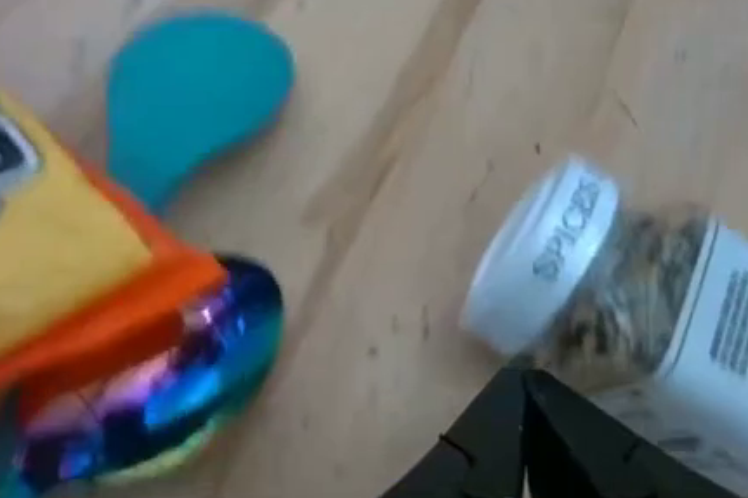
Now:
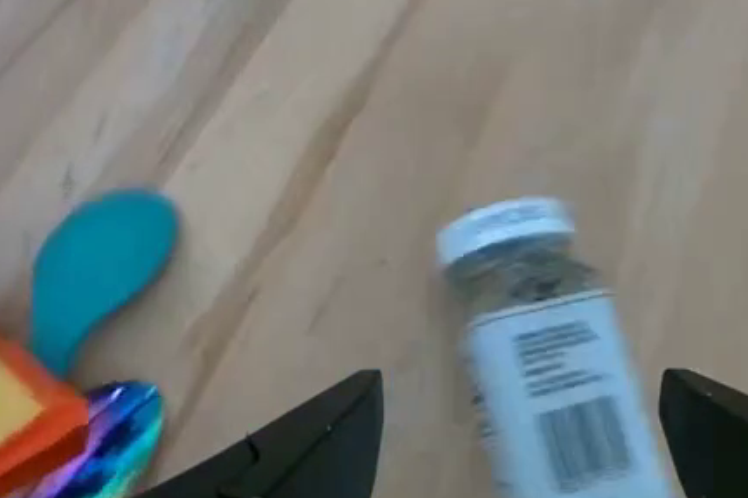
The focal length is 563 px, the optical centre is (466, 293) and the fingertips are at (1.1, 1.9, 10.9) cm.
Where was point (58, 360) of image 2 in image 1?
[148, 202]
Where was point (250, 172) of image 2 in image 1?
[375, 22]
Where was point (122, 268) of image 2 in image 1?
[230, 101]
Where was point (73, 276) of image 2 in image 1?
[166, 97]
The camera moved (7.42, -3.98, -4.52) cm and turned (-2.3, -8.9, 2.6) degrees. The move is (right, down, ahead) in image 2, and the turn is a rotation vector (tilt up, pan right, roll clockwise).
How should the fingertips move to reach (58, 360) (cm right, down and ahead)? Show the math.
Match in image 1: (148, 202)
Lens distortion: small
With the camera's turn undone = (148, 202) rotated by (2.3, 8.9, -2.6) degrees = (249, 198)
Shift in x = 249 - 58 = 191 px
Pixels from centre = 249 - 466 = -217 px
Depth = (focal length · move right - pixels from centre · move ahead) / shift = (563 · 7.42 - (-217) · (-4.52)) / 191 = (4177.46 - 980.84) / 191 = 3196.62 / 191 = 16.7 cm
Right of the camera = (x - centre x) · depth / focal length = (58 - 466) · 16.7 / 563 = -12.1 cm
Down from the camera = (y - centre y) · depth / focal length = (360 - 293) · 16.7 / 563 = 2.0 cm
From the fingertips = (right, down, depth) - fingertips = (-12.1, 2.0, 16.7) - (1.1, 1.9, 10.9) = (-13.2, 0.1, 5.8) cm
Between the fingers? no
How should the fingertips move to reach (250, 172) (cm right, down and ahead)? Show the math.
Match in image 1: (375, 22)
Lens distortion: small
With the camera's turn undone = (375, 22) rotated by (2.3, 8.9, -2.6) degrees = (450, 0)
Shift in x = 450 - 250 = 200 px
Pixels from centre = 450 - 466 = -16 px
Depth = (focal length · move right - pixels from centre · move ahead) / shift = (563 · 7.42 - (-16) · (-4.52)) / 200 = (4177.46 - 72.32) / 200 = 4105.14 / 200 = 20.5 cm
Right of the camera = (x - centre x) · depth / focal length = (250 - 466) · 20.5 / 563 = -7.9 cm
Down from the camera = (y - centre y) · depth / focal length = (172 - 293) · 20.5 / 563 = -4.4 cm
From the fingertips = (right, down, depth) - fingertips = (-7.9, -4.4, 20.5) - (1.1, 1.9, 10.9) = (-9.0, -6.3, 9.6) cm
Between the fingers? no
